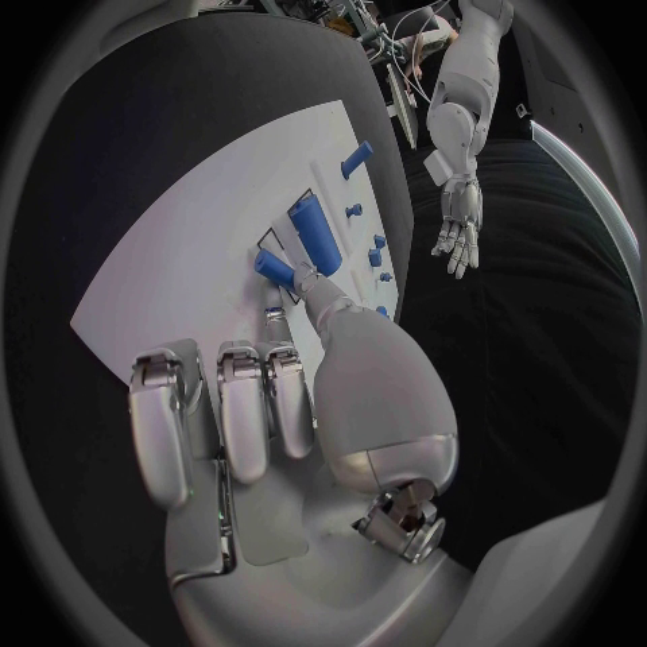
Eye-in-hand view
The estimated width of the blue cylinder seen at (x=309, y=219) is 2.6 centimetres.
